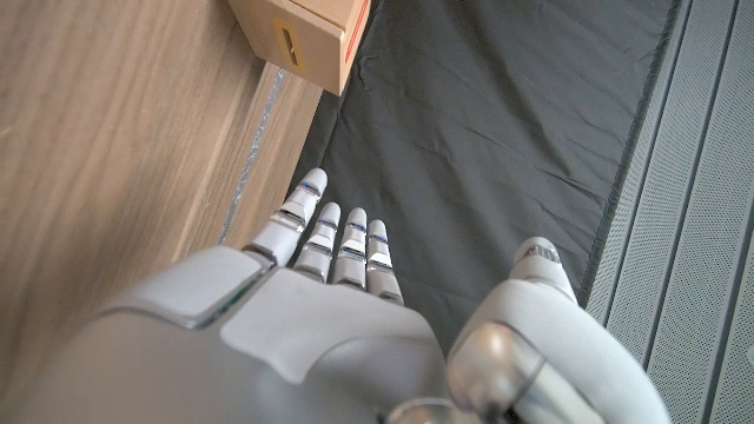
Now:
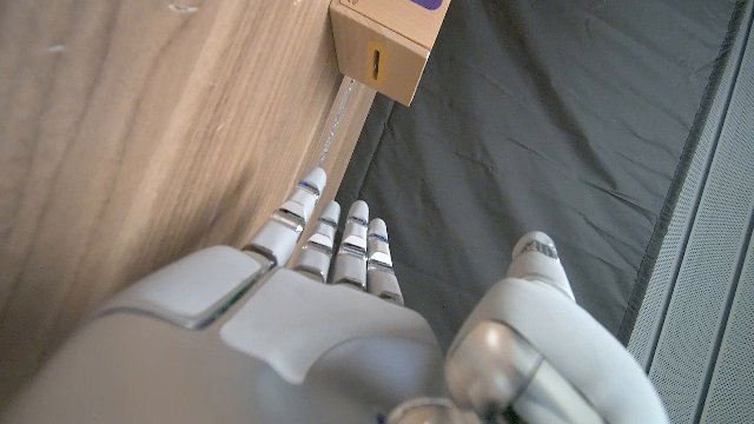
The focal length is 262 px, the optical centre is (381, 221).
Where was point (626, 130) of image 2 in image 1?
[577, 117]
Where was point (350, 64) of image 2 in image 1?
[263, 46]
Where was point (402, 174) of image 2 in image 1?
[358, 168]
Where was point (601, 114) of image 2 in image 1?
[554, 102]
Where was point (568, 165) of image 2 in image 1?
[524, 153]
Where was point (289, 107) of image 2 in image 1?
[167, 99]
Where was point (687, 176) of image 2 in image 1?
[632, 160]
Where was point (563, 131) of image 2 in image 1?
[519, 119]
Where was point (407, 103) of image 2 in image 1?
[336, 91]
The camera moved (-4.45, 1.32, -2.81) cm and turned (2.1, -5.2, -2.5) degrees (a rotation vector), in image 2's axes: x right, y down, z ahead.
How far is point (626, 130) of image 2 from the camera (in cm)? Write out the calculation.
In image 1: (577, 117)
Lens distortion: small, but non-square pixels can throw off triangulation
Estimated depth ≈ 71.5 cm
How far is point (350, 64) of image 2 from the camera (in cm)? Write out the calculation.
In image 1: (263, 46)
Lens distortion: small, but non-square pixels can throw off triangulation
Estimated depth ≈ 27.4 cm
